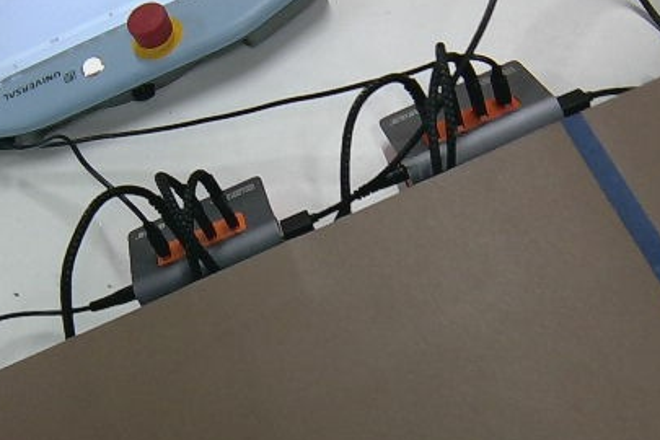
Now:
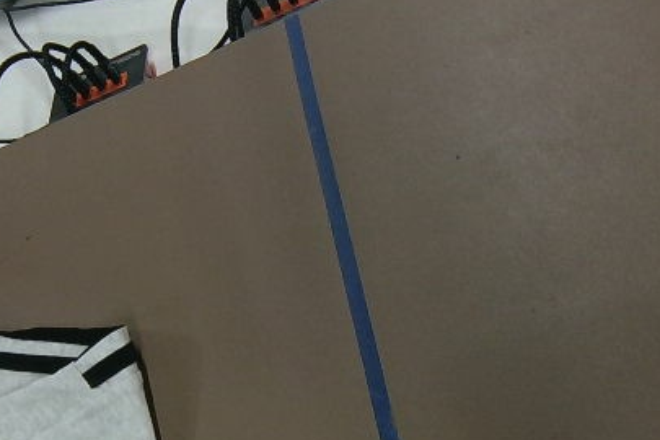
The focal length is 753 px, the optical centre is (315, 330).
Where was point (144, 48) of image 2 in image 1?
[258, 181]
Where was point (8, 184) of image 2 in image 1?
[130, 377]
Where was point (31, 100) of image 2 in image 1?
[83, 256]
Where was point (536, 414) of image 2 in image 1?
out of view
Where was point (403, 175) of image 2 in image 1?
out of view
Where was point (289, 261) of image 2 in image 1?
out of view
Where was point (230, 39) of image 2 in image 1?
[406, 162]
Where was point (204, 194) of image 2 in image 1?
[490, 375]
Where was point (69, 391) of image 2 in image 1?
out of view
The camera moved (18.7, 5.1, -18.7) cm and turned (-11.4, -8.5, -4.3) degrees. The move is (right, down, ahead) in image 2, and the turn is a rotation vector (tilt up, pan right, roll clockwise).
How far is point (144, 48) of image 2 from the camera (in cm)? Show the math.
Same point in image 1: (258, 181)
Lens distortion: small
Without the rotation = (258, 181) rotated by (11.4, 8.5, 4.3) degrees = (388, 16)
Parallax in x = 388 - 144 = 244 px
Pixels from centre = 388 - 315 = 73 px
Depth = (focal length * move right - pixels from centre * move ahead) / parallax = (753 * 18.7 - 73 * (-18.7)) / 244 = (14081.1 - (-1365.1)) / 244 = 15446.2 / 244 = 63.3 cm
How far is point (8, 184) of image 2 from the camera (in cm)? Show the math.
Same point in image 1: (130, 377)
Lens distortion: small
Without the rotation = (130, 377) rotated by (11.4, 8.5, 4.3) degrees = (247, 217)
Parallax in x = 247 - 8 = 239 px
Pixels from centre = 247 - 315 = -68 px
Depth = (focal length * move right - pixels from centre * move ahead) / parallax = (753 * 18.7 - (-68) * (-18.7)) / 239 = (14081.1 - 1271.6) / 239 = 12809.5 / 239 = 53.6 cm
